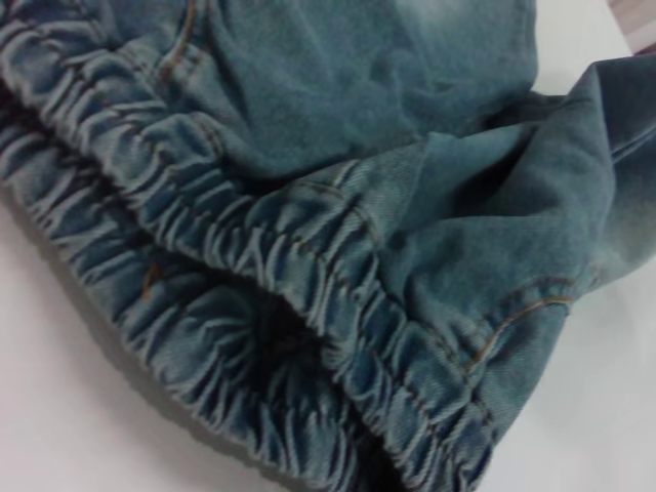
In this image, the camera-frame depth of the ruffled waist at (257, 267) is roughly 17.8 cm.
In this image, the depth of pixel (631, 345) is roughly 43.2 cm.
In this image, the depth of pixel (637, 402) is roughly 40.3 cm.
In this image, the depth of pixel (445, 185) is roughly 28.2 cm.
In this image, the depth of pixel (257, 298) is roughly 19.0 cm.
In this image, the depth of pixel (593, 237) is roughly 27.9 cm.
